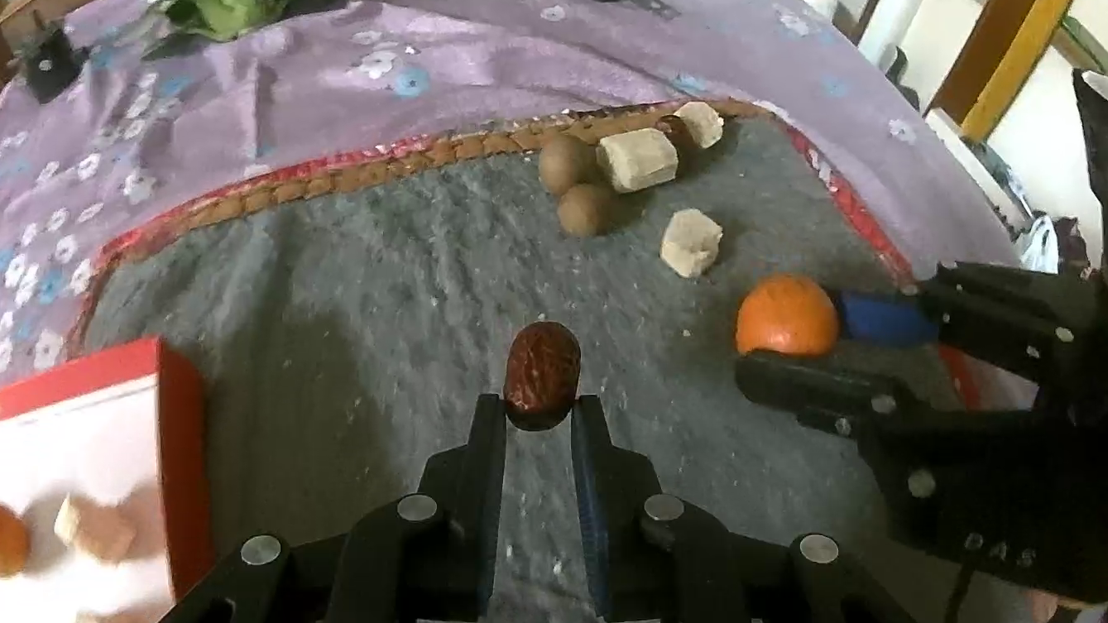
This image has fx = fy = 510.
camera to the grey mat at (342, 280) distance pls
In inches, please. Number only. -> 7.6
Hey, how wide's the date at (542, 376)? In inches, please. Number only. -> 0.7
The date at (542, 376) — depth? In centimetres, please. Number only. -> 12.0
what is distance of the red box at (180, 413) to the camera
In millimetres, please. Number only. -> 139
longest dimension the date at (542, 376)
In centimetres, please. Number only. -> 2.8
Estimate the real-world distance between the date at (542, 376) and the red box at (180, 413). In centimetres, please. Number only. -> 12.5
